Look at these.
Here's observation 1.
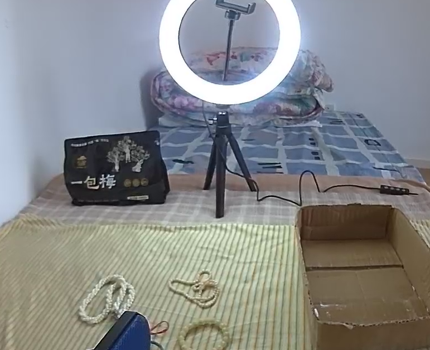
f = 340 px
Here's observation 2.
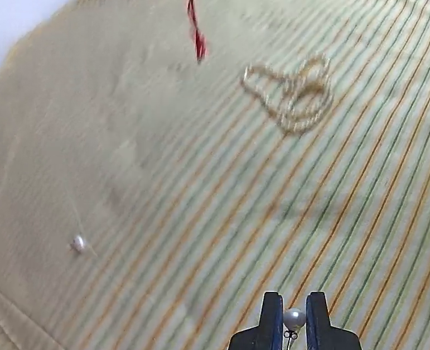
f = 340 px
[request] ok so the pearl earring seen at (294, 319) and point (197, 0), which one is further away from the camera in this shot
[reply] point (197, 0)
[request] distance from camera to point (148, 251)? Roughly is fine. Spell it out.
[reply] one hundred ninety-nine millimetres
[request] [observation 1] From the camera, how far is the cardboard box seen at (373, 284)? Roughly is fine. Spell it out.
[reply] four hundred thirteen millimetres
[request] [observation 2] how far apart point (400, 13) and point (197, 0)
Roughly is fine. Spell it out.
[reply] two hundred twenty millimetres
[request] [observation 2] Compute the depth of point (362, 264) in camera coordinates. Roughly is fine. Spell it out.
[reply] one hundred fifty-three millimetres
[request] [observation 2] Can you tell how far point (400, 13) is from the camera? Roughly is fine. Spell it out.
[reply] two hundred fifty-six millimetres
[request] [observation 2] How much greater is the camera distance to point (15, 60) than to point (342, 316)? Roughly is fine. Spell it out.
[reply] three hundred ten millimetres
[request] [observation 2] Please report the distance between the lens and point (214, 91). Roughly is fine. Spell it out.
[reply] two hundred fifty-six millimetres
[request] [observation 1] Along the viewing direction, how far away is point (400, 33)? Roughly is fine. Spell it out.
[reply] one thousand five hundred twenty-one millimetres
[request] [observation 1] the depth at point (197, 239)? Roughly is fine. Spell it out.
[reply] five hundred sixty-nine millimetres
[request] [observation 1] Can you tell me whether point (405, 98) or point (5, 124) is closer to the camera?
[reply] point (5, 124)
